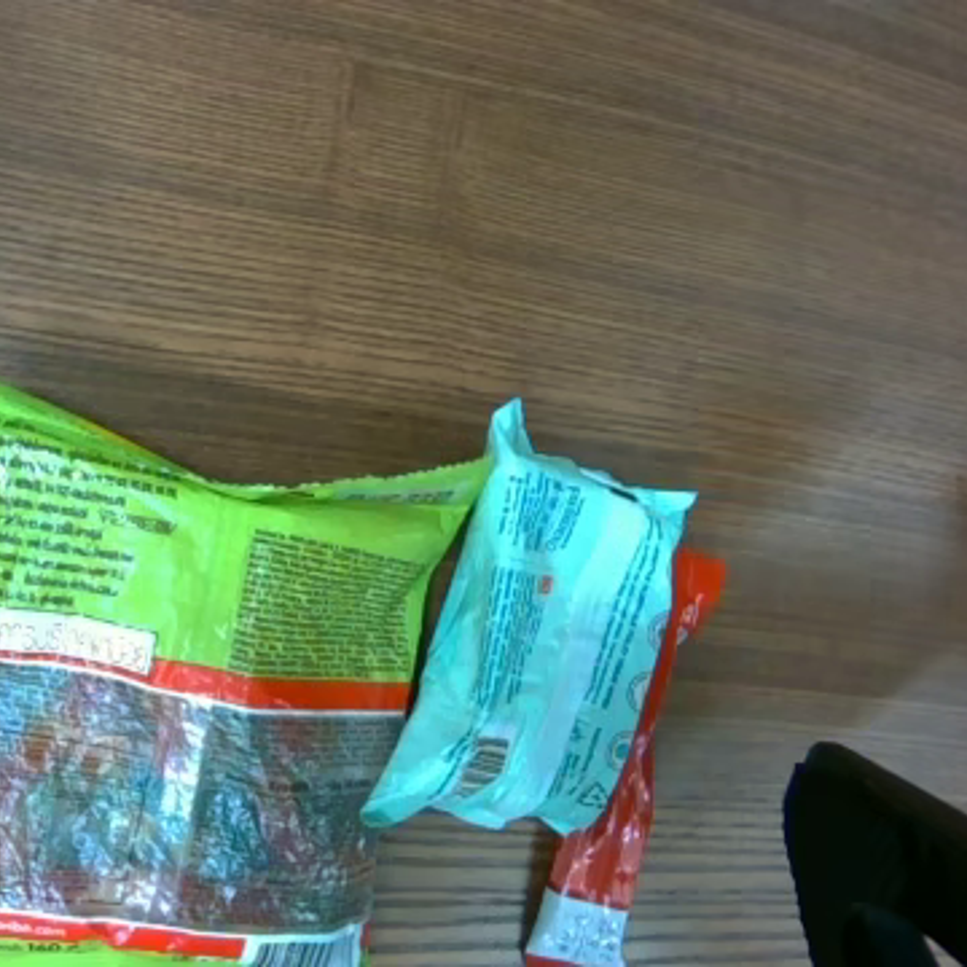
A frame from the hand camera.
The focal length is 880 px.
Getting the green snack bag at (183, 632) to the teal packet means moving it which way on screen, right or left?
Right.
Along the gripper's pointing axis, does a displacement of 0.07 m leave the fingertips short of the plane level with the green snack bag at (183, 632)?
Yes.
